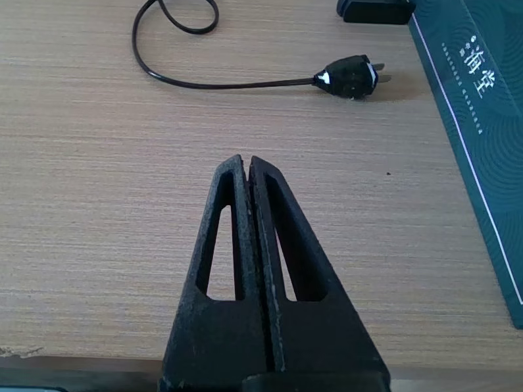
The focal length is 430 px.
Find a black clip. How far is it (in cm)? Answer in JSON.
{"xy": [374, 4], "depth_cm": 35.7}
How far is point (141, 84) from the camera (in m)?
0.324
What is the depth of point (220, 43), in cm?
35.1
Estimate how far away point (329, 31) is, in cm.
36.3
